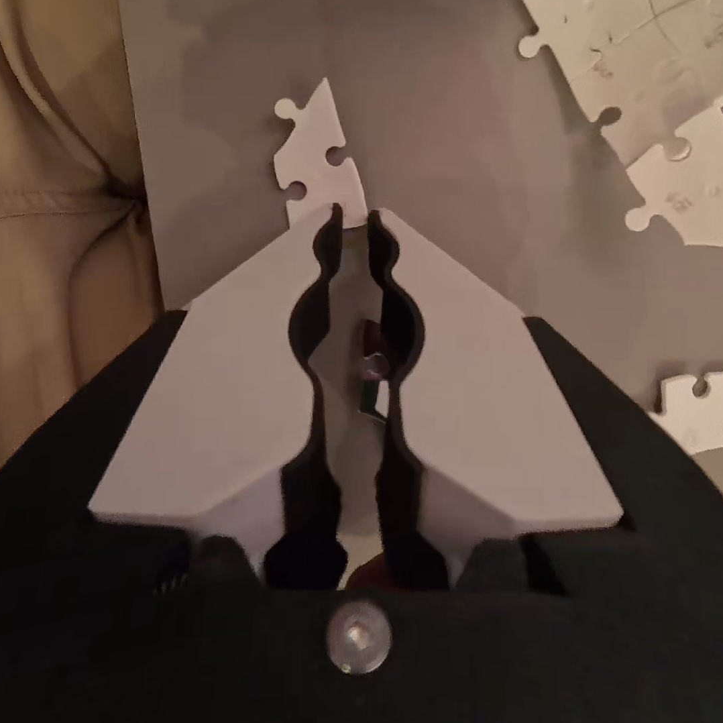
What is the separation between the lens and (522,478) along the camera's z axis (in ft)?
0.237

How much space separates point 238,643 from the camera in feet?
0.179

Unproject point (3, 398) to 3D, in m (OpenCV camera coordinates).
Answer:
(-0.110, 0.009, 0.170)

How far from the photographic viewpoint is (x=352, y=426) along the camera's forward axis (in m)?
0.167

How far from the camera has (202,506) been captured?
0.224ft

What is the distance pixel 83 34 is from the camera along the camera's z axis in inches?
6.36

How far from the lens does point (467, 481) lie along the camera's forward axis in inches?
2.81

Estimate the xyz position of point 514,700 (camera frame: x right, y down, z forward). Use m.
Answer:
(0.013, 0.027, 0.052)

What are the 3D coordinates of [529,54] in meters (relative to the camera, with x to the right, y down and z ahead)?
(0.047, -0.087, 0.138)

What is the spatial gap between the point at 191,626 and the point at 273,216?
0.388 ft

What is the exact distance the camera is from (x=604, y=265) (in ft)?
0.503

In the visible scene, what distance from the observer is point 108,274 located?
0.194 m

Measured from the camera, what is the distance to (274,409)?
79mm
